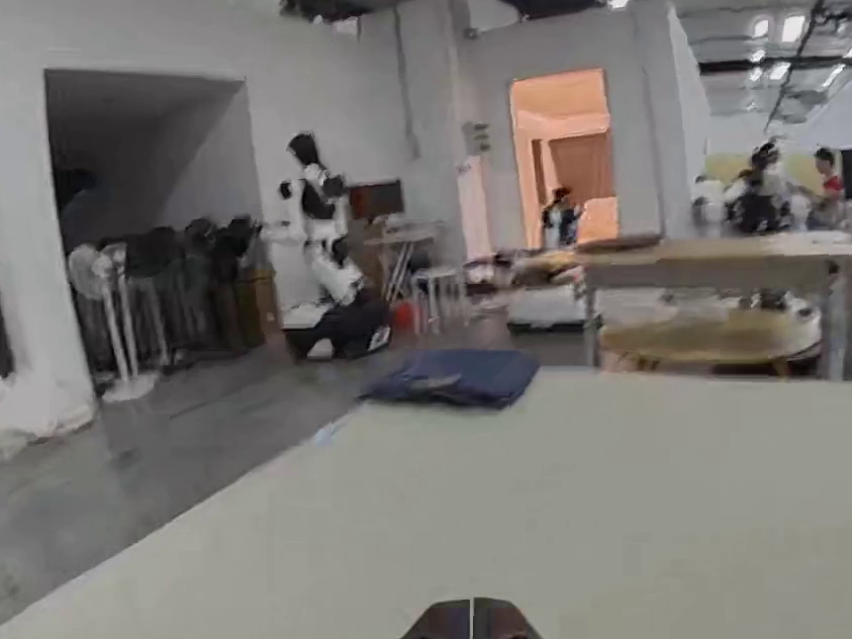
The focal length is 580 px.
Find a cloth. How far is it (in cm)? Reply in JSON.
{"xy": [464, 378], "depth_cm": 96.3}
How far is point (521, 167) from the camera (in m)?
6.397
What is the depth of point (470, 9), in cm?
604.1
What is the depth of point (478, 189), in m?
6.458
